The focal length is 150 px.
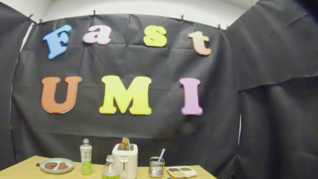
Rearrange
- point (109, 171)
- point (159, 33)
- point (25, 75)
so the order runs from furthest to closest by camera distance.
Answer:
point (159, 33) → point (25, 75) → point (109, 171)

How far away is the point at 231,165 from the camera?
949 mm

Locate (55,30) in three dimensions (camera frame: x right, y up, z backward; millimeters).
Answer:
(-846, 677, -1011)

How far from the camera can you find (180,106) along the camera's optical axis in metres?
1.030

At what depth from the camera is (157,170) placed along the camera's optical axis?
2.173 ft

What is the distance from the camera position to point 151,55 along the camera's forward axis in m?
1.150

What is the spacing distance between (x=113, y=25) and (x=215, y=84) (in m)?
0.991

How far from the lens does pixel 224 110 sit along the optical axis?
3.529ft

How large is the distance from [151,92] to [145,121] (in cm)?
22.9

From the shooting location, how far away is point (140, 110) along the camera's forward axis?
98.1 cm

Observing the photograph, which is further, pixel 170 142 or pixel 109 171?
pixel 170 142

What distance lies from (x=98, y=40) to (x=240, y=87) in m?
1.197

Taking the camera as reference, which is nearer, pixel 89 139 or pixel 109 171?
pixel 109 171

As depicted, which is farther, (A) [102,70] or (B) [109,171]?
(A) [102,70]

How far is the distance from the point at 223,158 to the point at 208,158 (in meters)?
0.129

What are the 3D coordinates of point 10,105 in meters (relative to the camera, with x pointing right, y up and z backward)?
(-1.091, -0.050, -0.703)

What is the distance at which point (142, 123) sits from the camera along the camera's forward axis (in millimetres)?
950

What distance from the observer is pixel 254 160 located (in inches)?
31.15

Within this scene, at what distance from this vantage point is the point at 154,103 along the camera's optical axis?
1.016 meters

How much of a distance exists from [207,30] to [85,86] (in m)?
1.238

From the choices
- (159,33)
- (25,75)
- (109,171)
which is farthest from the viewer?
(159,33)

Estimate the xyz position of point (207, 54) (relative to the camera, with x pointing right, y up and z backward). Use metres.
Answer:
(0.423, 0.361, -1.224)

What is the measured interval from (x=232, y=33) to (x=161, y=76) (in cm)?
89.9
